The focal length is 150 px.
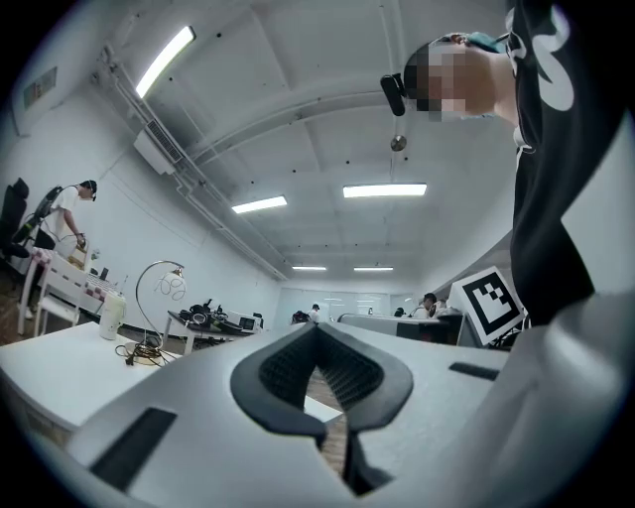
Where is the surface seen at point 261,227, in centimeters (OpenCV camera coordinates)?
(-173.7, -76.2, 459.3)

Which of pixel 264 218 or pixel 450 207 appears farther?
pixel 264 218

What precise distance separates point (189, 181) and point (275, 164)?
67.88 inches

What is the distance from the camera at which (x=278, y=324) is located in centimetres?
542.7

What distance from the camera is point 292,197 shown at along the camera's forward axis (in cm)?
336.3

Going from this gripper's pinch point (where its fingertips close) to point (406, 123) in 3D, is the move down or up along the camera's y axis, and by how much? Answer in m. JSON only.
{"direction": "up", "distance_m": 1.964}

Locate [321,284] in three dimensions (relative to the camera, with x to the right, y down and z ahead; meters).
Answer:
(0.249, 1.293, 5.757)

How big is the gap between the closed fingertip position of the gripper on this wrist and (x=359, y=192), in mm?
2156

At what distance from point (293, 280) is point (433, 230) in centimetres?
535.7

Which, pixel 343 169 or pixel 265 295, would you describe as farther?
pixel 265 295

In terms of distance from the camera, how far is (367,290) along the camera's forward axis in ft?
16.94

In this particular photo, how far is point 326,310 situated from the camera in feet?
17.16

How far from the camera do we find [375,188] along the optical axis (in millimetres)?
1861

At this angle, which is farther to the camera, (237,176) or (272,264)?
(272,264)

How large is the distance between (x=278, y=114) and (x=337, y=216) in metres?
2.64

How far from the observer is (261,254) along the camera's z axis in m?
5.12

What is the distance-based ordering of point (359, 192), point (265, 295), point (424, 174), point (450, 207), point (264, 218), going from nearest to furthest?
point (359, 192) < point (424, 174) < point (450, 207) < point (264, 218) < point (265, 295)

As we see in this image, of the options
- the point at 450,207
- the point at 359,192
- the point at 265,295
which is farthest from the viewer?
the point at 265,295

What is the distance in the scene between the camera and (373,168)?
2409 mm

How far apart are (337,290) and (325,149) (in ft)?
15.12

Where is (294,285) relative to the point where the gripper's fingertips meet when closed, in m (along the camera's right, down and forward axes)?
(-0.898, 1.357, 5.954)

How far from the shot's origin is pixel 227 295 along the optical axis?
3.81 meters

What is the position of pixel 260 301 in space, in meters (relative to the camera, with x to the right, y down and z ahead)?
(-2.063, 1.867, 5.241)

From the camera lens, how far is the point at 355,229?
413.9cm

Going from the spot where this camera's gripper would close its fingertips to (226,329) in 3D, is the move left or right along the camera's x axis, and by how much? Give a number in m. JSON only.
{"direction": "left", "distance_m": 1.082}

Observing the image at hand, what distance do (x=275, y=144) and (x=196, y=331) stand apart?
2.89 meters

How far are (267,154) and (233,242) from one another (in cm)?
247.7
